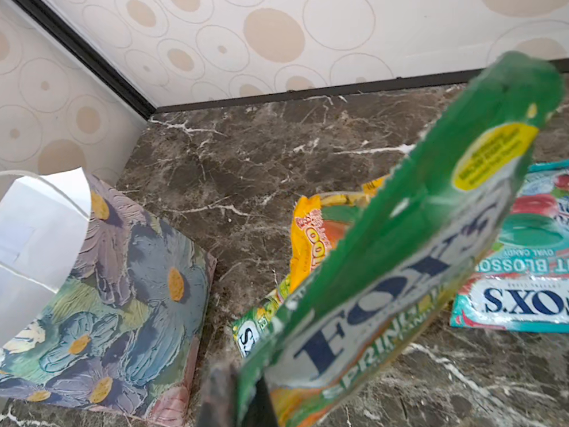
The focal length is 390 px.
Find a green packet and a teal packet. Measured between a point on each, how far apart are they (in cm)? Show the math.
Green packet: at (393, 273), depth: about 9.5 cm
Teal packet: at (549, 283), depth: about 32.5 cm
Gap across the image: about 23.6 cm
Depth gap = 32.5 - 9.5 = 23.0 cm
Distance = sqrt(gap across the image^2 + depth gap^2) = sqrt(23.6^2 + 23.0^2) = 33.0 cm
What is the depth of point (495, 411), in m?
0.323
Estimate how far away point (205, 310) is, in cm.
53.1
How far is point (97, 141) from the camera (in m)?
0.891
